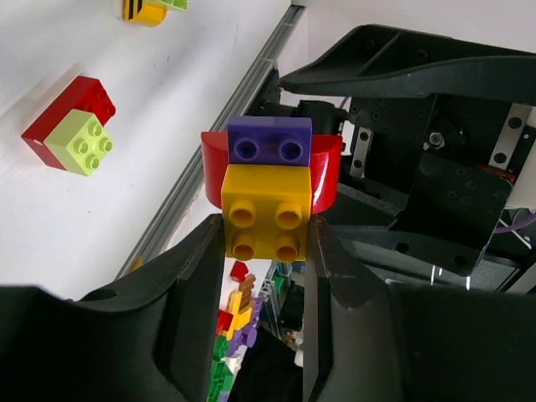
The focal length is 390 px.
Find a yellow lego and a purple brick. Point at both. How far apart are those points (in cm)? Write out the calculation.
Yellow lego: at (266, 199), depth ≈ 13.3 cm
Purple brick: at (259, 140), depth ≈ 14.2 cm
Gap in the image plane ≈ 2.1 cm
Depth gap = 14.2 - 13.3 = 0.9 cm
Total distance = √(gap in the image plane² + depth gap²) = √(2.1² + 0.9²) = 2.3 cm
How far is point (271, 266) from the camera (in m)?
0.956
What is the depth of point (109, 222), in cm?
35.3
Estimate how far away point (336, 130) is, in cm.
56.1
